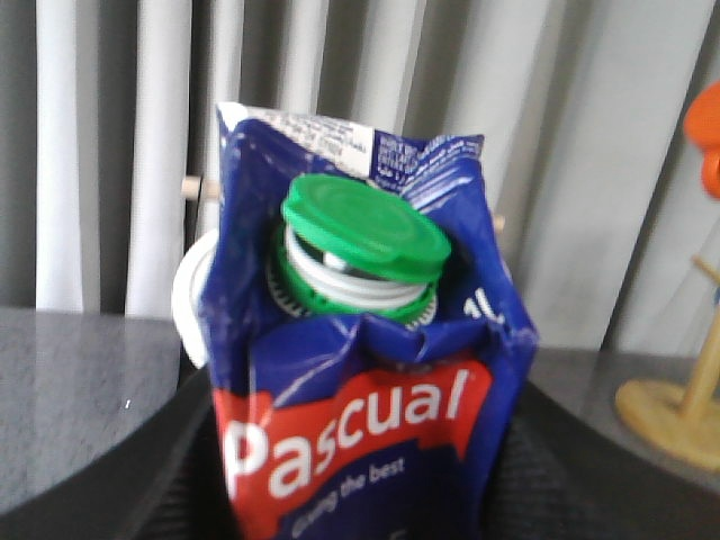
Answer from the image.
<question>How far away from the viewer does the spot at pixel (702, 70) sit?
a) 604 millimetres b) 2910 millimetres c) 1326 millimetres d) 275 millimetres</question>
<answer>a)</answer>
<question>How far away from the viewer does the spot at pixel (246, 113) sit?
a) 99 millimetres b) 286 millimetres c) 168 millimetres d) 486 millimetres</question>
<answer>a)</answer>
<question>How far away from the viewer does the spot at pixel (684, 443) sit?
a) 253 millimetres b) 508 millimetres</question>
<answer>b)</answer>
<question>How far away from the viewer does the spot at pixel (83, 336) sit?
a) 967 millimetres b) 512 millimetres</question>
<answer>b)</answer>
